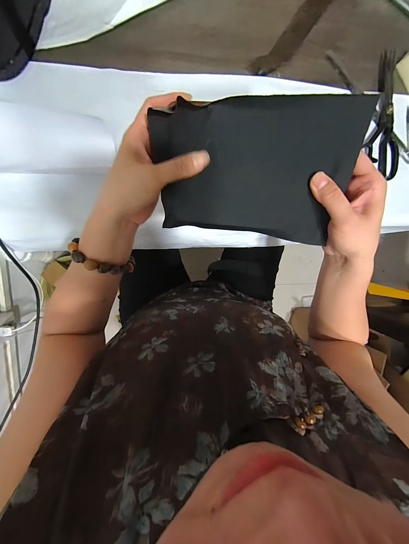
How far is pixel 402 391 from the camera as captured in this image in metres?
0.767

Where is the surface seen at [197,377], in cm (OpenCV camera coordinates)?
(-0.7, 10.8, 20.5)

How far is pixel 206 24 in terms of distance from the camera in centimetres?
36.6

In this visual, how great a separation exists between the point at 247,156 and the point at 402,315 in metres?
1.506

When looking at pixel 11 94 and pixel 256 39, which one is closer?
pixel 11 94

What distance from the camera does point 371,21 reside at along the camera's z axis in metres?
0.402

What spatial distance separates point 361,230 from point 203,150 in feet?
0.624

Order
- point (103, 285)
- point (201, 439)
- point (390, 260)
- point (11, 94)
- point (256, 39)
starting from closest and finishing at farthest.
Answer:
1. point (201, 439)
2. point (103, 285)
3. point (11, 94)
4. point (256, 39)
5. point (390, 260)

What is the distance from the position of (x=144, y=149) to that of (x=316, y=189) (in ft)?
0.624

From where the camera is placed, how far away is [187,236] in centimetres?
44.1

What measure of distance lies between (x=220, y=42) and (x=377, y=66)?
32.7 centimetres

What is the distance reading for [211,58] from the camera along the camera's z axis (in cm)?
37.8

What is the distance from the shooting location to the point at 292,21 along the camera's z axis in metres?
0.382

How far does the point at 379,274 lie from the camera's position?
126.3 centimetres

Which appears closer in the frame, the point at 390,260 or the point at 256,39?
the point at 256,39

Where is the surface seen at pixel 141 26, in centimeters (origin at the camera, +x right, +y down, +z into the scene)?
(-10.9, -42.8, 34.8)

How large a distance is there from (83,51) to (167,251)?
1.351 ft

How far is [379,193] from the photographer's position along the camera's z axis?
0.212m

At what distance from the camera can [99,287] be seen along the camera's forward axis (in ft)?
0.919

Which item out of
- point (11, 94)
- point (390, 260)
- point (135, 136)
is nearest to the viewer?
point (135, 136)

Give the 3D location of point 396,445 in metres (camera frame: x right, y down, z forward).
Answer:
(0.166, 0.150, 0.173)

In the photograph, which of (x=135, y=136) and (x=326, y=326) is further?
(x=326, y=326)

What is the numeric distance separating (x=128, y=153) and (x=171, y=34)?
341 mm
